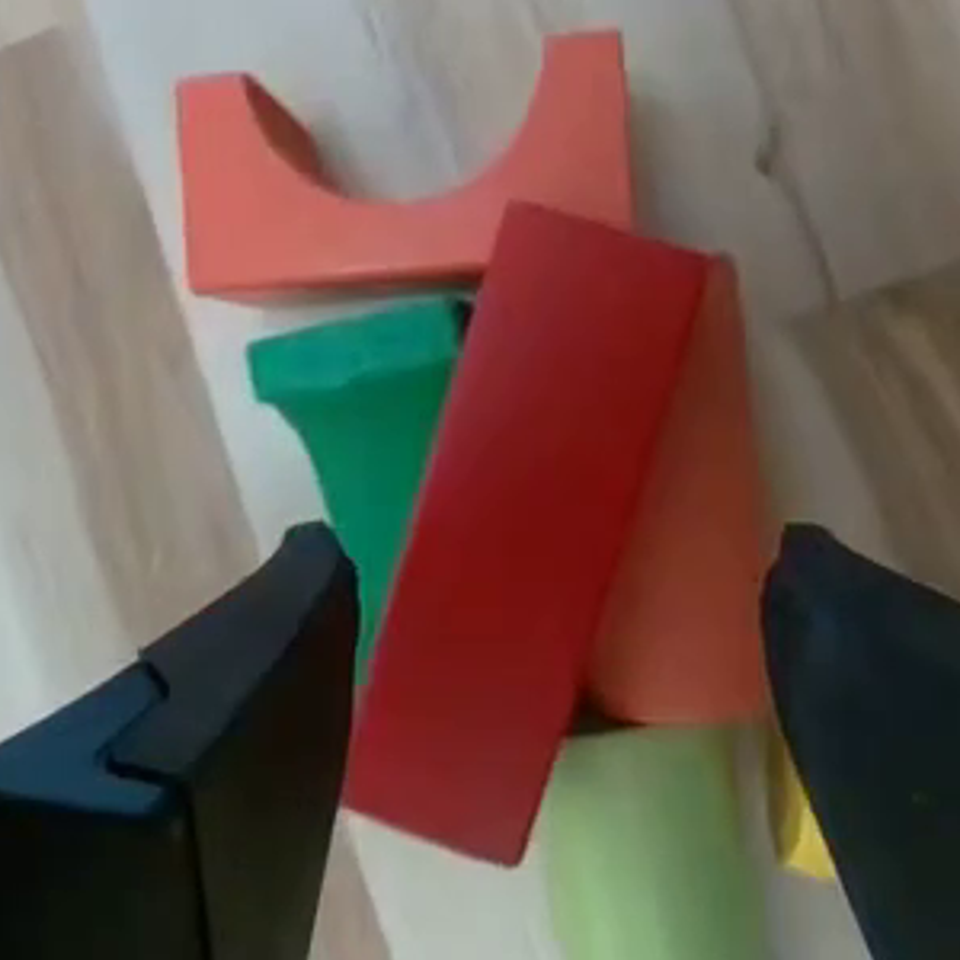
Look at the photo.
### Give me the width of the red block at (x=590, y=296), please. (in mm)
Roughly 23 millimeters.

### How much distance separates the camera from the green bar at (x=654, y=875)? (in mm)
Roughly 134 millimeters.

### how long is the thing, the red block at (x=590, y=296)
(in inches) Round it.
Roughly 3 inches.

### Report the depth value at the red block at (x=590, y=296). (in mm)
Roughly 118 millimeters.

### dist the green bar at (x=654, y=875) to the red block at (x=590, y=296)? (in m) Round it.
Roughly 0.08 meters.

